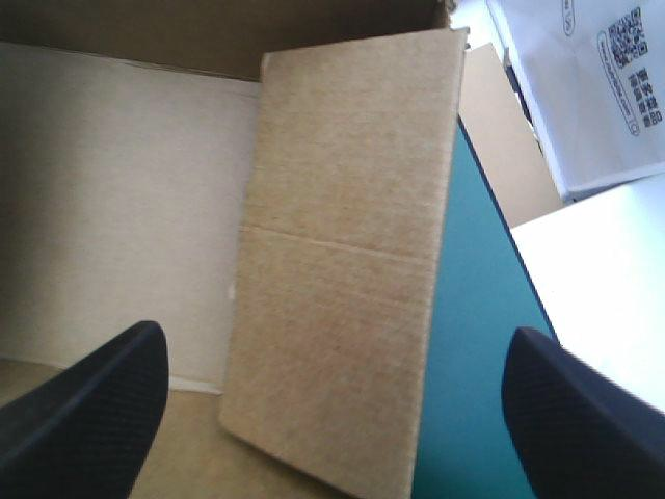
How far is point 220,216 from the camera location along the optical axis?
0.296 m

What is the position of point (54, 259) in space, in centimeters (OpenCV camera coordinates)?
(-15.8, 2.0, 29.6)

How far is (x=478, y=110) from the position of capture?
443 millimetres

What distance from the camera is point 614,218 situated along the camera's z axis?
15.22 inches

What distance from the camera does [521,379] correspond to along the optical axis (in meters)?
0.112

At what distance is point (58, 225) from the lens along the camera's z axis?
29.8 cm

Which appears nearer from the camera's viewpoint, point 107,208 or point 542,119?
point 107,208

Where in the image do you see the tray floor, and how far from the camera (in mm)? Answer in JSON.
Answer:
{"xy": [126, 199], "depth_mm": 298}

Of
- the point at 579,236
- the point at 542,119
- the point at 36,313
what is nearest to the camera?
the point at 36,313

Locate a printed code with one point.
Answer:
(629, 40)

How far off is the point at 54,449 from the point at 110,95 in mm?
265

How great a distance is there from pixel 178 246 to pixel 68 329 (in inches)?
3.02

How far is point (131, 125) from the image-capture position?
11.81 inches

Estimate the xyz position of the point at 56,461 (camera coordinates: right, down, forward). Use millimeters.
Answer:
(-40, 35, 76)

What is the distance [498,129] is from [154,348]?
393 mm

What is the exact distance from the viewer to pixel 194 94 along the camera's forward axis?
30.0 centimetres

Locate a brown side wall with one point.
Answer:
(343, 239)

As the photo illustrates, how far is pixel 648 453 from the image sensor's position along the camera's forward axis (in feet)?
0.235

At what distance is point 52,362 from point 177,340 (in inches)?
2.79

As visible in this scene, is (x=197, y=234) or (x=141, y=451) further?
(x=197, y=234)
